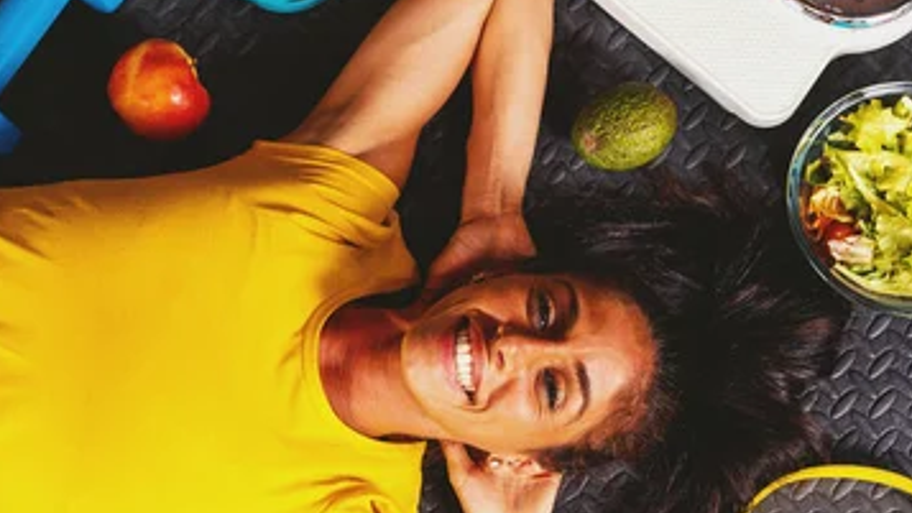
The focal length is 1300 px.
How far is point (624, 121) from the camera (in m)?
1.238
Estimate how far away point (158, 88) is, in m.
1.262
